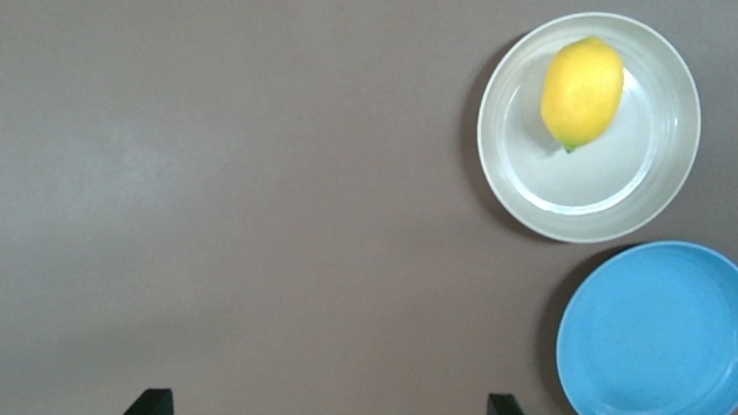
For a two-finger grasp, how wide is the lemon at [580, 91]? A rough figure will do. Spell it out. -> six centimetres
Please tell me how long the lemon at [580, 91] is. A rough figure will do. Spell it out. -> nine centimetres
